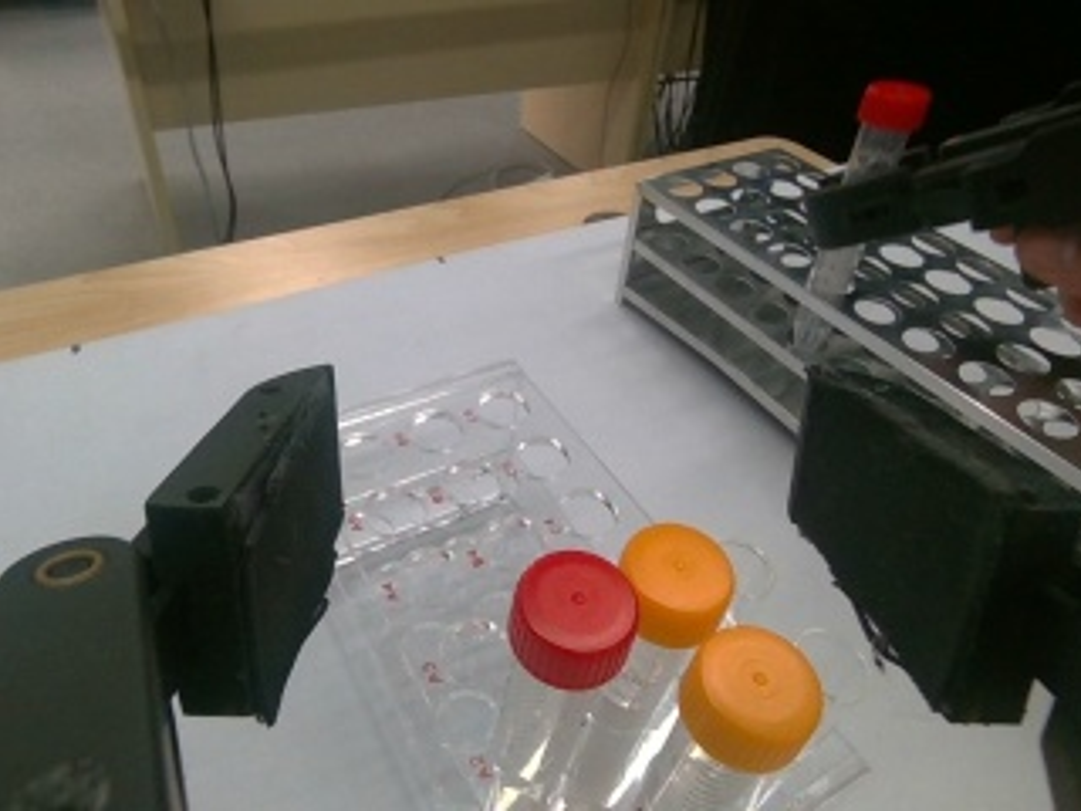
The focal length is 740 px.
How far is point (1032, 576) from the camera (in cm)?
6.8
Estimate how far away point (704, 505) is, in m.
0.30
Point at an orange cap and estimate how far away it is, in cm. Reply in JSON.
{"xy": [748, 701], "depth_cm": 11.4}
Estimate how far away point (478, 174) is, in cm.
215.7
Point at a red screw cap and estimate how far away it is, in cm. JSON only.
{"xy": [575, 599], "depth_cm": 11.9}
